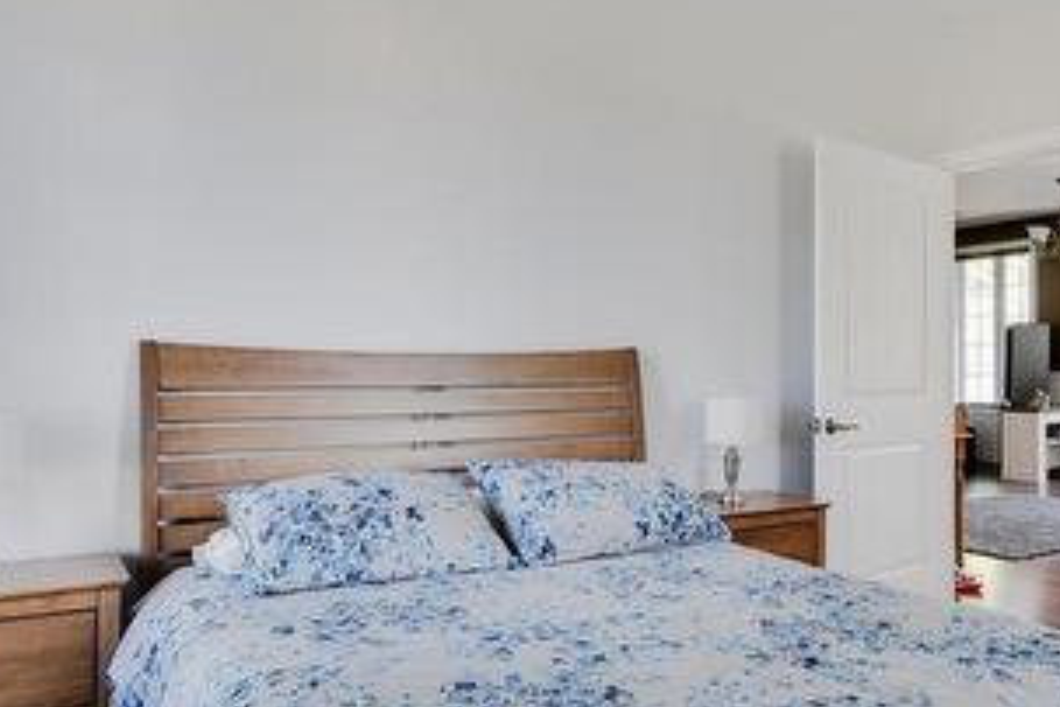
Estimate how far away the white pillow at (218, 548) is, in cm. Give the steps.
Endpoints: (192, 552), (244, 552)
True span: about 13.0 cm
Apparent span = 244 - 192 = 52 px
Focal length: about 980 px
Depth = focal length * true span / apparent span = 980 * 13.0 / 52 = 245.0 cm
